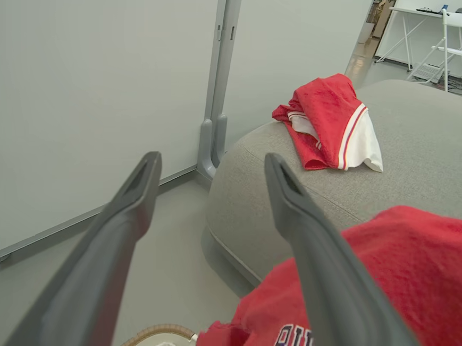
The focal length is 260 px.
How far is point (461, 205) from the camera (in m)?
0.359
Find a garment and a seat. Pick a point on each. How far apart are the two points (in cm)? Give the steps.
Garment: at (333, 123), depth ≈ 43.8 cm
Seat: at (438, 138), depth ≈ 52.3 cm
Gap across the image ≈ 26.7 cm
Depth gap = 52.3 - 43.8 = 8.5 cm
Distance = √(gap across the image² + depth gap²) = √(26.7² + 8.5²) = 28.0 cm
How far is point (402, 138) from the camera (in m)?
0.510
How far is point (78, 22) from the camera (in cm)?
43.3
